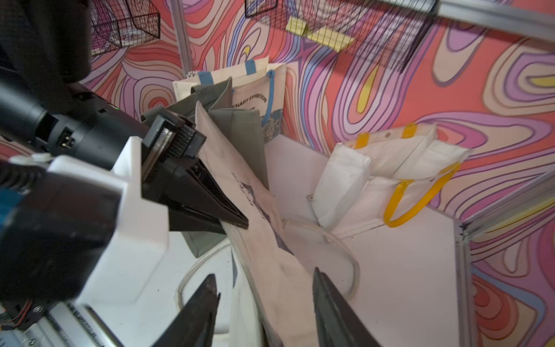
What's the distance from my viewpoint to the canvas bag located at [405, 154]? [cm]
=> 56.9 centimeters
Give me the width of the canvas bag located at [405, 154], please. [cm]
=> 23.8 centimeters
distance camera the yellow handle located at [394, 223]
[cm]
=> 50.8 centimeters
